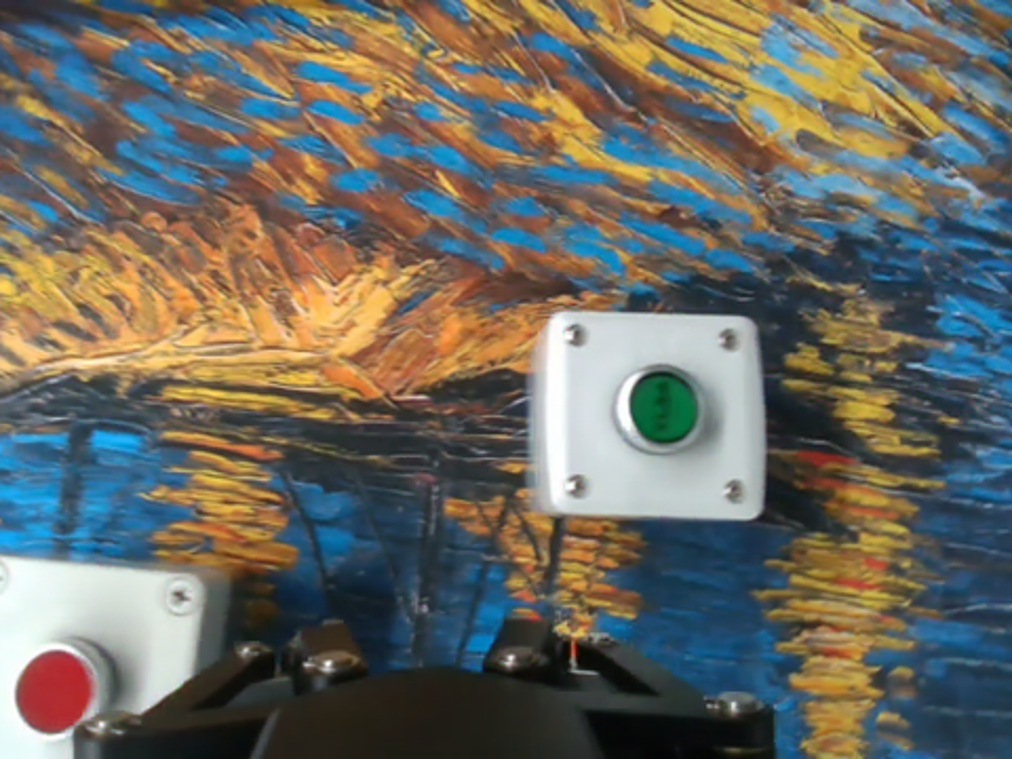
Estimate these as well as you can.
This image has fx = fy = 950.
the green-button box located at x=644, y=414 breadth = 0.9 inches
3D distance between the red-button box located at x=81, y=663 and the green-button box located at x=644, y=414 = 7.5 inches
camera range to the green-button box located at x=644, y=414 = 12.4 inches
